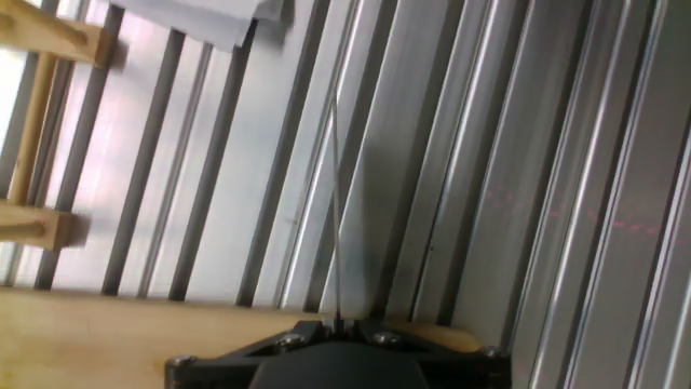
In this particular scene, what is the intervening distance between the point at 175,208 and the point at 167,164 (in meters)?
0.026

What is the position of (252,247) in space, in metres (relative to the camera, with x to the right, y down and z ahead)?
(-0.058, 0.035, 0.292)

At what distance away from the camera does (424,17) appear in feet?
0.960

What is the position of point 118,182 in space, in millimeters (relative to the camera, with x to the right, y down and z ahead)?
(-138, -5, 292)

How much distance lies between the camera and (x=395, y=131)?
0.961ft

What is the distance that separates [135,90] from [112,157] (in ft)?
0.138

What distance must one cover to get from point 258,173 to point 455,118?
0.402 ft

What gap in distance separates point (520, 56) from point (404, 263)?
0.142 metres

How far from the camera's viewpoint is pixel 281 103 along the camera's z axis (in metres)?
0.292

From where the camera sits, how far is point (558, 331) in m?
0.292

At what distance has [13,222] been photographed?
270 millimetres

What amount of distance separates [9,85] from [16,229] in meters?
0.089

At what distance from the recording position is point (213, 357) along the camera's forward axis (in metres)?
0.274

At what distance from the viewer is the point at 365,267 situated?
0.292m

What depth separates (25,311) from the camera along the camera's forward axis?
10.79 inches

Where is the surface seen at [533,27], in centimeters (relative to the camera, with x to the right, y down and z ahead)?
(11.1, -9.7, 29.3)

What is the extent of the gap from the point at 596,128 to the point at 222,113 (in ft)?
0.734

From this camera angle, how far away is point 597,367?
0.958 feet
